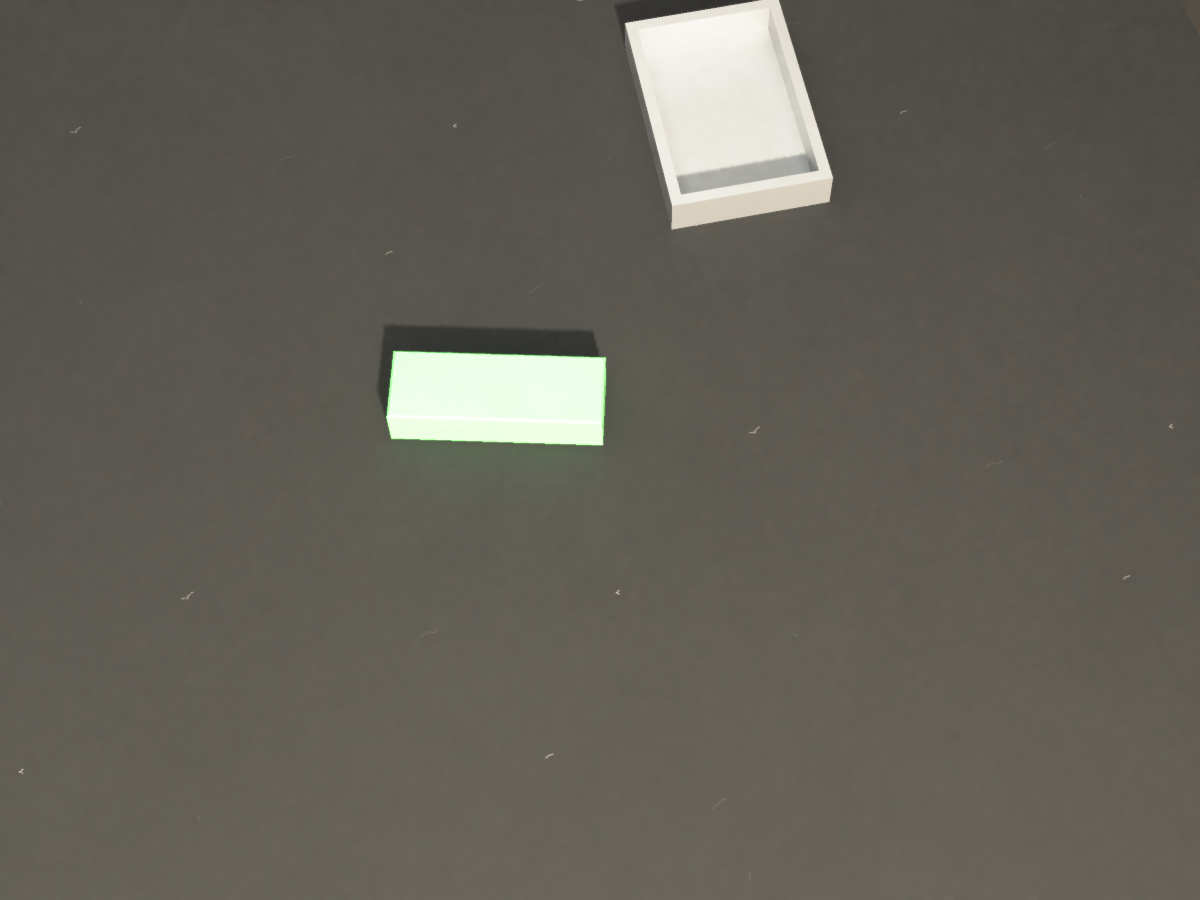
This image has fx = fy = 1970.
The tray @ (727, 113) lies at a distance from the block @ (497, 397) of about 17 cm.
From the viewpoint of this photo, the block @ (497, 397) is 74 cm away.
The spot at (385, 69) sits 83 cm from the camera.
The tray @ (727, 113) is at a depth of 81 cm.
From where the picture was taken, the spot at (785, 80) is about 82 cm away.
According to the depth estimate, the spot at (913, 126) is 81 cm from the camera.
